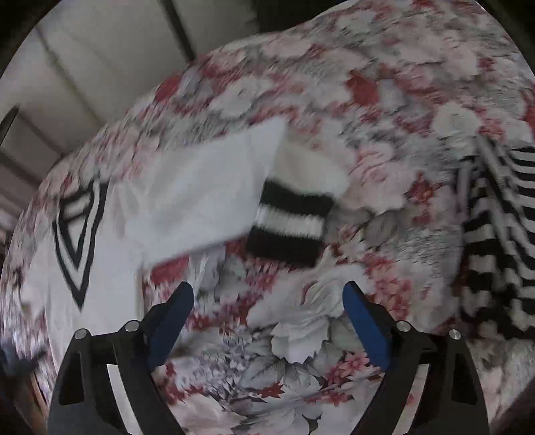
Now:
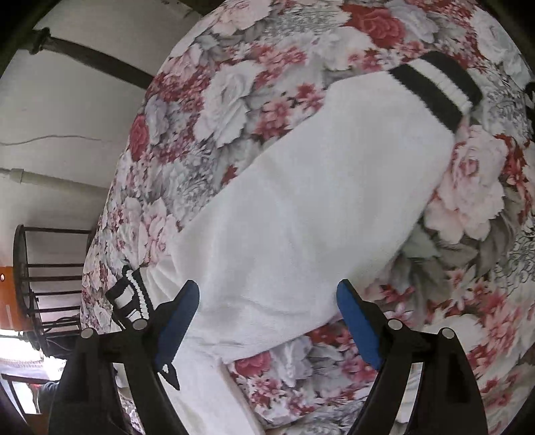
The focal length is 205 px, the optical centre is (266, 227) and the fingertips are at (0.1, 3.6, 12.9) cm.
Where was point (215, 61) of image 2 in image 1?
[248, 70]
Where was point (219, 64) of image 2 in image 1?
[249, 73]
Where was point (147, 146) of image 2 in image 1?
[170, 97]
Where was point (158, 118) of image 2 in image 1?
[189, 84]
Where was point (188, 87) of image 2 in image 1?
[221, 75]
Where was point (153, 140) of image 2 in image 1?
[177, 96]
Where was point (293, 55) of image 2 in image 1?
[296, 88]
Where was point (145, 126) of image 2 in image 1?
[177, 85]
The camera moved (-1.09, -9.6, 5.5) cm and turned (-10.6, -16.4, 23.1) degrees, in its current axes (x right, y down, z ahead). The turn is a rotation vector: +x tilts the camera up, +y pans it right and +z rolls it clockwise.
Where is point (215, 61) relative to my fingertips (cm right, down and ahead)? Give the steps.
Same point in image 1: (248, 70)
Lens distortion: large, but it has little effect on this depth
With the camera's turn undone = (248, 70) rotated by (10.6, 16.4, -23.1) degrees = (230, 18)
Parallax in y = 18 - 61 = -43 px
Pixels from centre = 18 - 227 = -209 px
Depth = (focal length * move down - pixels from centre * move ahead) / parallax = (205 * (-9.6) - (-209) * 5.5) / (-43) = (-1968 - (-1149.5)) / (-43) = -818.5 / (-43) = 19.0 cm
Right of the camera ~ -6.4 cm
Down from the camera ~ -20.8 cm
From the fingertips = (right, down, depth) - fingertips = (-6.4, -20.8, 19.0) - (0.1, 3.6, 12.9) = (-6.5, -24.4, 6.1) cm
Between the fingers? no
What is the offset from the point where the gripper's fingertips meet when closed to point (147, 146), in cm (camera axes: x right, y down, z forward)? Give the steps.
Same point in image 1: (170, 97)
Lens distortion: too large to triangulate
Depth ~ 22.6 cm
Right of the camera ~ -15.9 cm
Down from the camera ~ -10.8 cm
From the fingertips = (right, down, depth) - fingertips = (-15.9, -10.8, 22.6) - (0.1, 3.6, 12.9) = (-16.0, -14.4, 9.7) cm
Between the fingers? no
